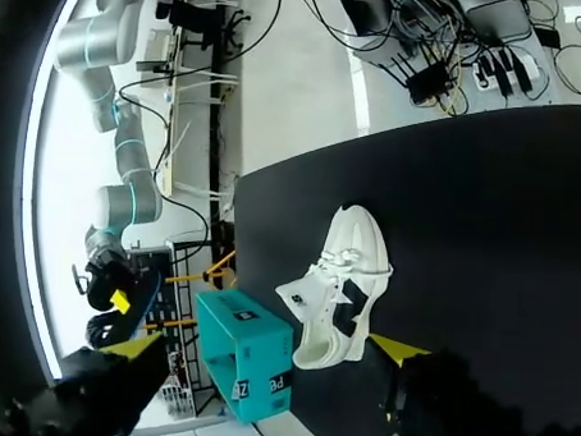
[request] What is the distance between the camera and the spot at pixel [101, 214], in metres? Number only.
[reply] 0.52
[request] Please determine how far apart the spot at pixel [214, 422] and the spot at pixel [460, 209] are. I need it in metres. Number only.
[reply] 3.75
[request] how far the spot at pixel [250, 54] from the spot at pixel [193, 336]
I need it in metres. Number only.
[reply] 3.43
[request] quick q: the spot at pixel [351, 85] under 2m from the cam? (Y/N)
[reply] Y
